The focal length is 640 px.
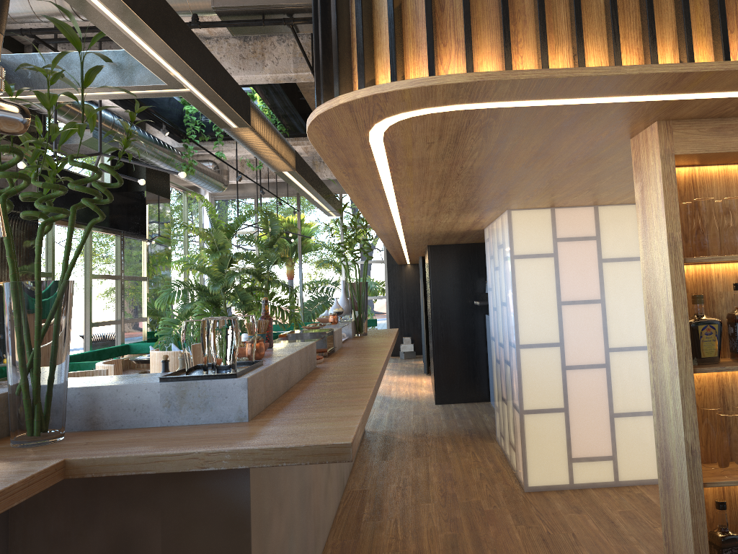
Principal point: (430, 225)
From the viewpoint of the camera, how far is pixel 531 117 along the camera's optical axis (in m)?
2.13

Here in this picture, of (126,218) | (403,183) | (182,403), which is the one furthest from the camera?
(126,218)

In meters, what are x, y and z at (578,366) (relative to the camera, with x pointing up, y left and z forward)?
(-1.02, -1.08, 4.65)

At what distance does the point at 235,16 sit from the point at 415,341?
10.8m

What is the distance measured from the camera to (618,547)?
3.55 metres

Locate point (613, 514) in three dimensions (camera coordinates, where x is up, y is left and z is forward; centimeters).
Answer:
(-182, -116, 403)

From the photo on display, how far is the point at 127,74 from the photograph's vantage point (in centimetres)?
247

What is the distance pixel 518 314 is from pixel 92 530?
3.09 meters

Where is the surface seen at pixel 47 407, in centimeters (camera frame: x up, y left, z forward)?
(-58, 121, 202)

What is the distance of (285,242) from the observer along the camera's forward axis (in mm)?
14598

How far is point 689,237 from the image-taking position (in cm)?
236

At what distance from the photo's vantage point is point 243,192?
14583 millimetres

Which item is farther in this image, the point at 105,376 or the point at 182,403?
the point at 105,376

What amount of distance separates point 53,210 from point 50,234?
288 inches

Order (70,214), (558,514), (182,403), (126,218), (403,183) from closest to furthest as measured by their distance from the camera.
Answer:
1. (70,214)
2. (182,403)
3. (403,183)
4. (558,514)
5. (126,218)

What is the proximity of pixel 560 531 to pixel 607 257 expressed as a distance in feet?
6.26

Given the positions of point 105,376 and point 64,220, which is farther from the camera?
point 64,220

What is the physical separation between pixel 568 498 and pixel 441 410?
3.49 metres

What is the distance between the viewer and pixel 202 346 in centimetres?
232

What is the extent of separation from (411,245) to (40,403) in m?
6.26

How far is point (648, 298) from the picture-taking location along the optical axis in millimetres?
2418

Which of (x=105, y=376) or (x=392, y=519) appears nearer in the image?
(x=105, y=376)

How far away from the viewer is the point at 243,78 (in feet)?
24.1
